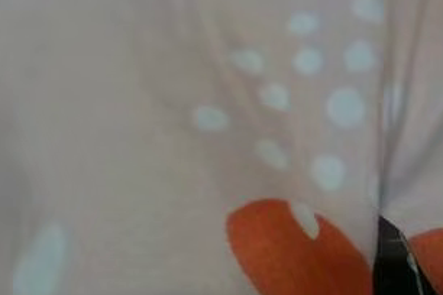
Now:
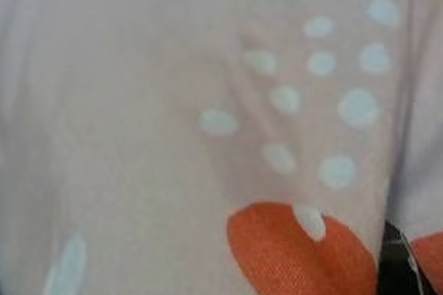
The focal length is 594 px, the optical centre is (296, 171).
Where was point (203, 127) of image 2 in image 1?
moved
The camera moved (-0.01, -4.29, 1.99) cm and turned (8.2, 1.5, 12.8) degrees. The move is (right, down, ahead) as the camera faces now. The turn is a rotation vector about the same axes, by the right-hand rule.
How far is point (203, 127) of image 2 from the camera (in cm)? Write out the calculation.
In image 1: it moved, so can't triangulate
Depth by eye: about 9.6 cm
